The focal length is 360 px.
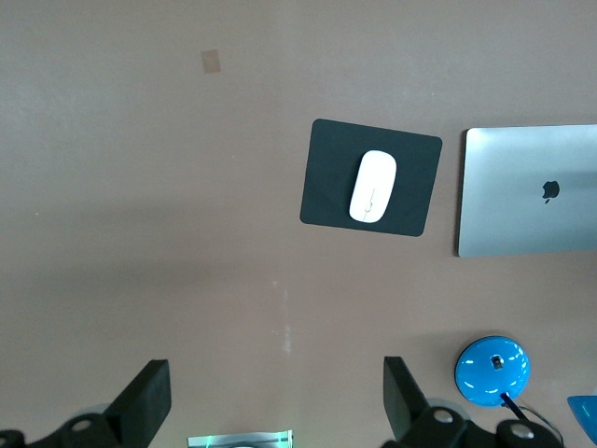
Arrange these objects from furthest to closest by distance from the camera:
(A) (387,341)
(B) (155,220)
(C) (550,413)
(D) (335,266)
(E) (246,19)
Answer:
1. (C) (550,413)
2. (A) (387,341)
3. (D) (335,266)
4. (B) (155,220)
5. (E) (246,19)

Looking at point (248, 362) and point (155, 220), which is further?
point (248, 362)

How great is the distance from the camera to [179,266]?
57.9 centimetres

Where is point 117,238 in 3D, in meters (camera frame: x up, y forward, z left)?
(-0.016, 0.560, 0.287)

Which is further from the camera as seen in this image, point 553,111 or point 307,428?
point 307,428

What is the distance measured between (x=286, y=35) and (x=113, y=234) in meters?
0.395

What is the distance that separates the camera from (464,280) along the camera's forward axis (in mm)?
625

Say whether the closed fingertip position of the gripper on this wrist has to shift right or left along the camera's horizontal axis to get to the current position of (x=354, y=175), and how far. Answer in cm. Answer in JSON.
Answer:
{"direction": "right", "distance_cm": 9.4}

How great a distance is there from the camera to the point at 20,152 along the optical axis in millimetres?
519

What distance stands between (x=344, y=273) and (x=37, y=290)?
0.494 metres

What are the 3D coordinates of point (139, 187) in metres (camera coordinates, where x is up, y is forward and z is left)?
(0.062, 0.544, 0.245)

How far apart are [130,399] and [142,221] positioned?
1.583 feet

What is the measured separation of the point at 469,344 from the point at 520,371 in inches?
4.08

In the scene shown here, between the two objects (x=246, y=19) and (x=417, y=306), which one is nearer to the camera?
(x=246, y=19)

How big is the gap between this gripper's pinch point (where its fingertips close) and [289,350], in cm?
49.1

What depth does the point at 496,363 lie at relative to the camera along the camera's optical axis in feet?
2.127

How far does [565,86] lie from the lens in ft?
1.827

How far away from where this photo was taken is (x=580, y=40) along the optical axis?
0.542 meters

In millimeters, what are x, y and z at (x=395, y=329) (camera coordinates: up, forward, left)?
(-178, 638, -165)

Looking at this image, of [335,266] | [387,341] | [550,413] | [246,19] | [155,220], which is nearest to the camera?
[246,19]

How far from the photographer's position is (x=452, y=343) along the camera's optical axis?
65.5 centimetres

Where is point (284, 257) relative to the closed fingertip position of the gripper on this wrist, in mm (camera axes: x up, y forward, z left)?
(15, 424, 18)

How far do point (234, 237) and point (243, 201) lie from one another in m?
0.061

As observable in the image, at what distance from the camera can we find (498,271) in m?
0.625

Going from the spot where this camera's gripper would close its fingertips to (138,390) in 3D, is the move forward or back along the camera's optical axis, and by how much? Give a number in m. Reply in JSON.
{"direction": "back", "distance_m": 0.041}

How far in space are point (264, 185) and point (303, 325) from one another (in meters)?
0.249

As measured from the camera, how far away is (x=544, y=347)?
2.209 feet
